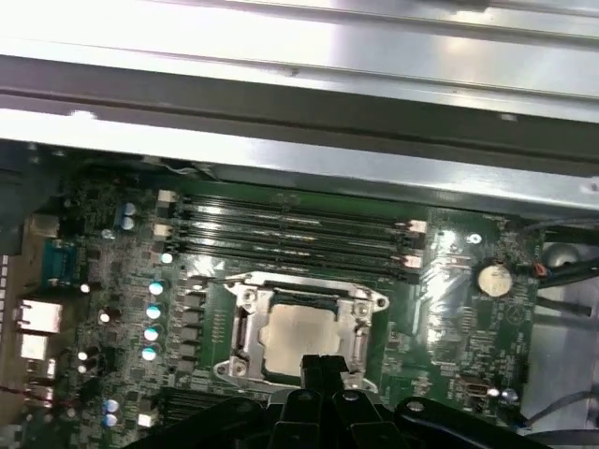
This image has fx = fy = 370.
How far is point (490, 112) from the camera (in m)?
0.08
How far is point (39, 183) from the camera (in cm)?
18.2
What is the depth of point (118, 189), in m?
0.24
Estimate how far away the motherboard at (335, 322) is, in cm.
22.4
